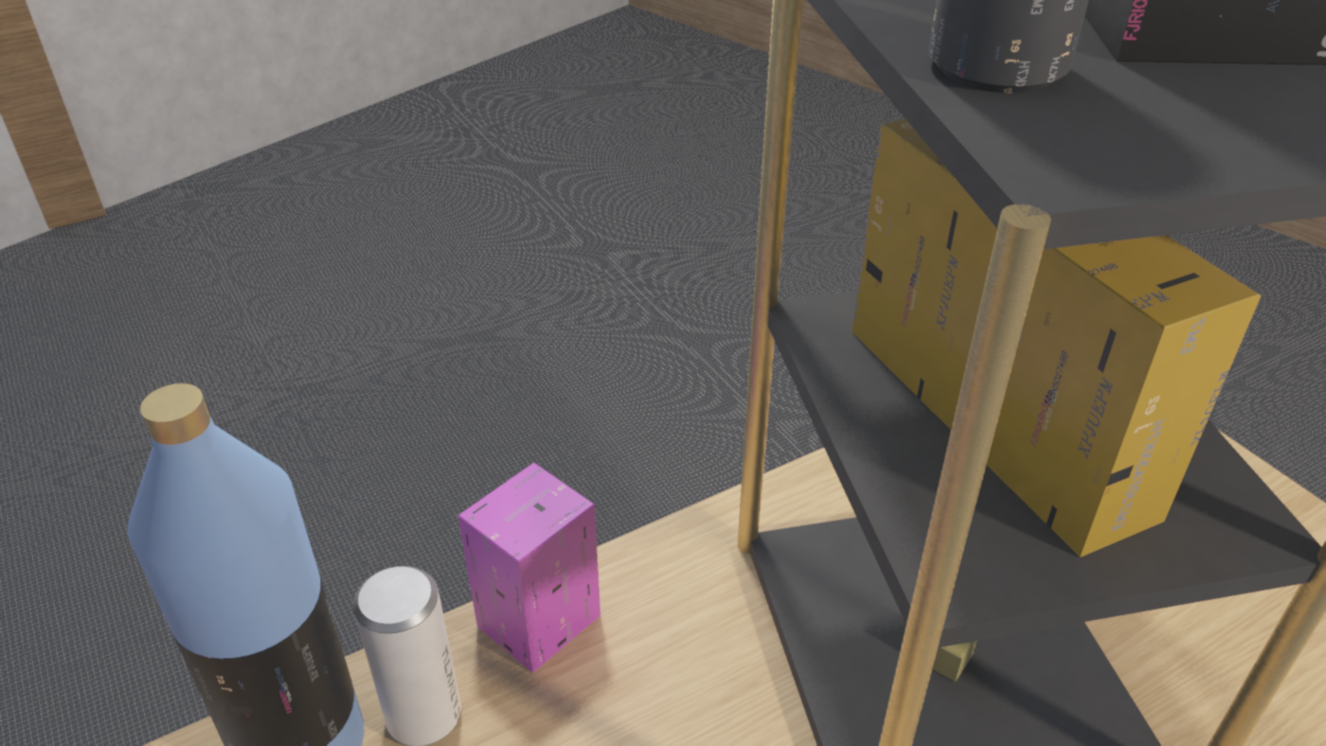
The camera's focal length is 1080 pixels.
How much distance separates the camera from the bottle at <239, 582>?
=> Close to 1.9 feet.
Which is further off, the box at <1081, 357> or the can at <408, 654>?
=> The can is farther.
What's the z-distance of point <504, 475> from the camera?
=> Point <504, 475> sits about 7.2 feet away.
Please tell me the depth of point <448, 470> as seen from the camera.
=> Somewhere near 7.3 feet.
